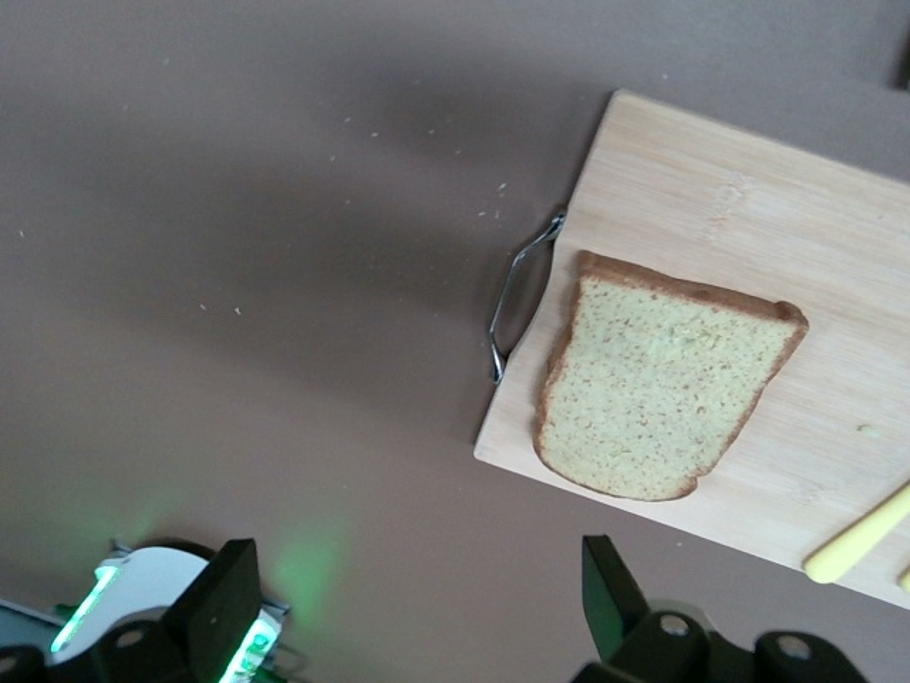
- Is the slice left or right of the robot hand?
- Should be right.
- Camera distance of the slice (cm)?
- Around 29.1 cm.
